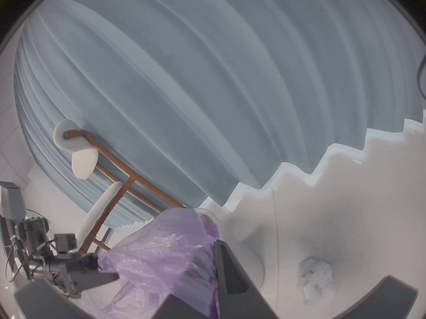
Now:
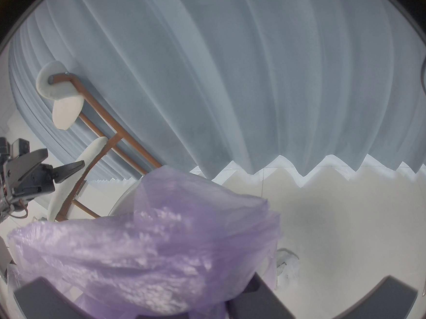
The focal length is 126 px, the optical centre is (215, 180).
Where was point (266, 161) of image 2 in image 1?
[270, 173]
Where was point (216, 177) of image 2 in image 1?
[227, 201]
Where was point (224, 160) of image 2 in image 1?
[230, 183]
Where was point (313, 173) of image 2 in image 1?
[321, 169]
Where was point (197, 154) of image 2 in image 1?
[203, 182]
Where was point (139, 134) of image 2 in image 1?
[149, 175]
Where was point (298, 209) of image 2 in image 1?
[315, 211]
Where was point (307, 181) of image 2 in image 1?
[318, 178]
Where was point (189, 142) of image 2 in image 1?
[193, 172]
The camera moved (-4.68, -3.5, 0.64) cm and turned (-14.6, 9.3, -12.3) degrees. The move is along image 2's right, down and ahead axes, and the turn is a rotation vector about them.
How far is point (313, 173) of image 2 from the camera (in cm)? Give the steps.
Match in image 1: (321, 169)
Lens distortion: too large to triangulate
Estimated depth ≈ 41.1 cm
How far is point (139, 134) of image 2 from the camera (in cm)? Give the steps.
Match in image 1: (149, 175)
Lens distortion: too large to triangulate
Estimated depth ≈ 44.7 cm
